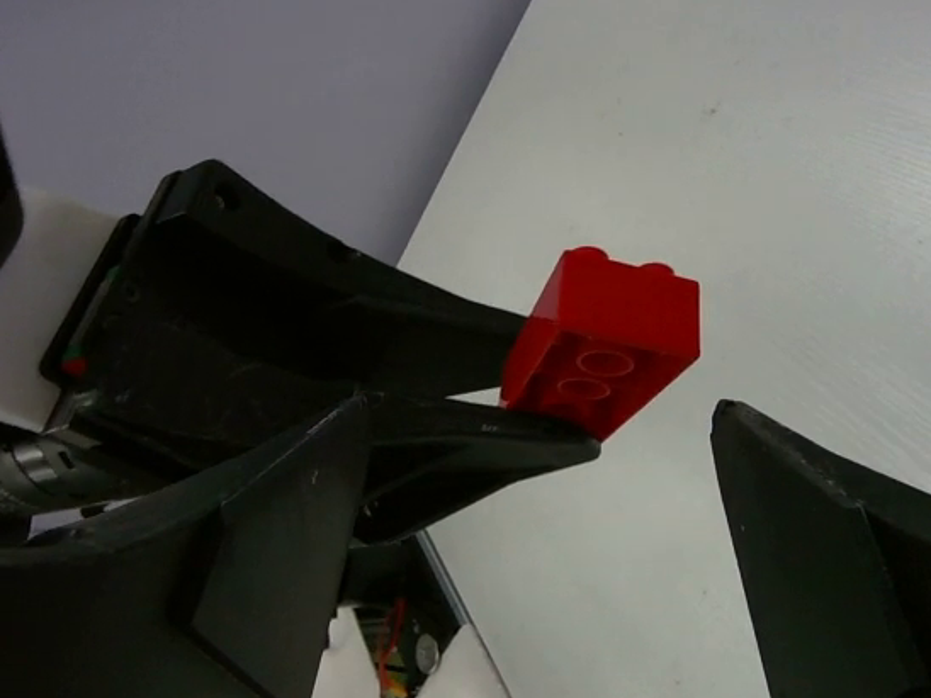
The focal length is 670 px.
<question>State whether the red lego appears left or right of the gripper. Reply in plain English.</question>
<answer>Right!</answer>
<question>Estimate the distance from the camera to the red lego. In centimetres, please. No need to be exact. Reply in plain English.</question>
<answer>Somewhere near 14 centimeters.</answer>
